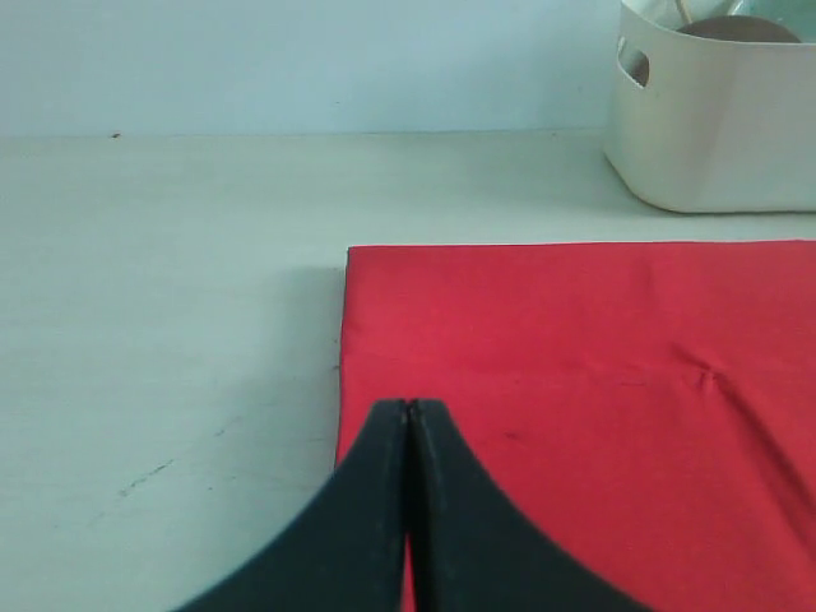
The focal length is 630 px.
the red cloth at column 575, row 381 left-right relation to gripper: right
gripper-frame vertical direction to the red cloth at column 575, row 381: down
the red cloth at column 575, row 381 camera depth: 36 cm
